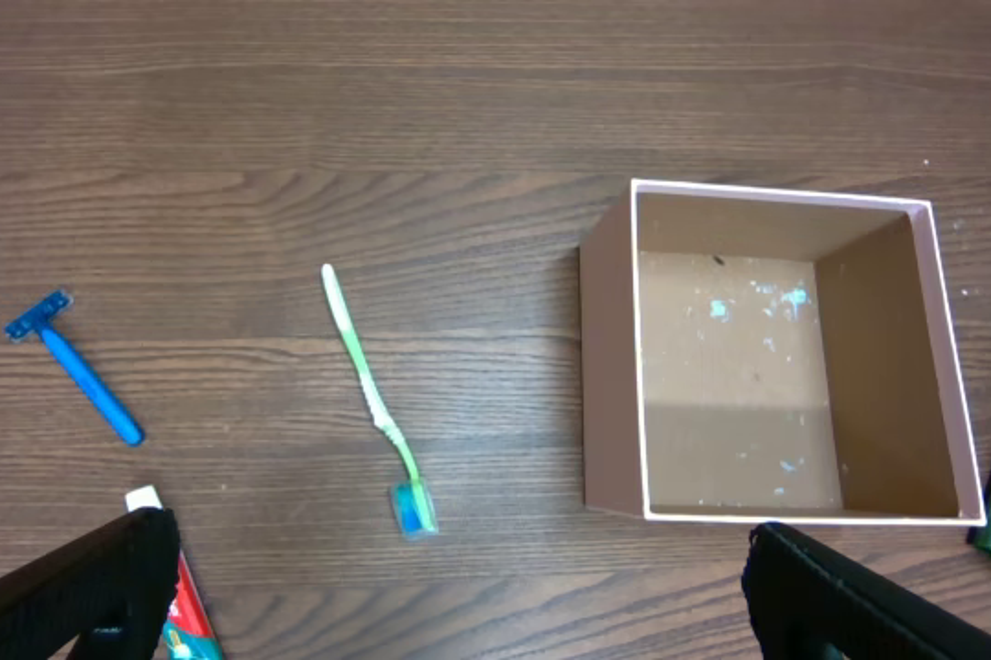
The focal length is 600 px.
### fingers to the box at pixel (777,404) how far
Approximately 39.5 centimetres

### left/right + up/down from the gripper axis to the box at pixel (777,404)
22.5 centimetres to the right, 15.8 centimetres down

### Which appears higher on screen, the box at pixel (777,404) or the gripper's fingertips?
The box at pixel (777,404)

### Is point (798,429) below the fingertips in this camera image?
No

